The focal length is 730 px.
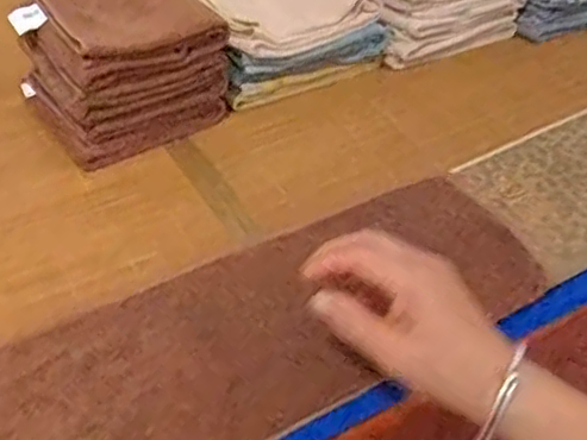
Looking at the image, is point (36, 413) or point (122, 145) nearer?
point (36, 413)

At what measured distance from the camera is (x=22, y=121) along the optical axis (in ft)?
2.110

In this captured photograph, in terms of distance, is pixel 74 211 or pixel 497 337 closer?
pixel 497 337

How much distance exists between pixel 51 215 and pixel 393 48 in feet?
1.238

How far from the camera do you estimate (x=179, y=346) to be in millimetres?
504

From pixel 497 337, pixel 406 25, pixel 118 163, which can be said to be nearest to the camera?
pixel 497 337

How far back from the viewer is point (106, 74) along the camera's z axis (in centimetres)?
57.0

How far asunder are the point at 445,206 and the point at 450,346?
21.3 centimetres

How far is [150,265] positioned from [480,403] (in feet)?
0.818

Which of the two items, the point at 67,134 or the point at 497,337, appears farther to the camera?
the point at 67,134

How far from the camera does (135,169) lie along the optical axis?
24.29 inches

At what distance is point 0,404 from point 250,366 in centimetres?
16.2

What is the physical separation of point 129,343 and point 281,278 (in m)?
0.117

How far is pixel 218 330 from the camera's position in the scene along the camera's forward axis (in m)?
0.515

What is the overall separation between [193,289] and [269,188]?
127 mm

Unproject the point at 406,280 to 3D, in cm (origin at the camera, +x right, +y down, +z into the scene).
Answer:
(6.4, 3.4, 43.5)

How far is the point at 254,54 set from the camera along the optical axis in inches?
25.71

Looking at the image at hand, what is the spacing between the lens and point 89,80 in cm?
56.7

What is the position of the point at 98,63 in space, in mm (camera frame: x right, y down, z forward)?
(-156, -124, 559)

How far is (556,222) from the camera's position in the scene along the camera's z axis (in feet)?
2.053

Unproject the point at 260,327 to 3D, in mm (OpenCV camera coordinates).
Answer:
(-25, 74, 519)

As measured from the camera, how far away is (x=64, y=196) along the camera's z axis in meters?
0.589

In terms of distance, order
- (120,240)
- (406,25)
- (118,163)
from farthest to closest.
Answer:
(406,25), (118,163), (120,240)
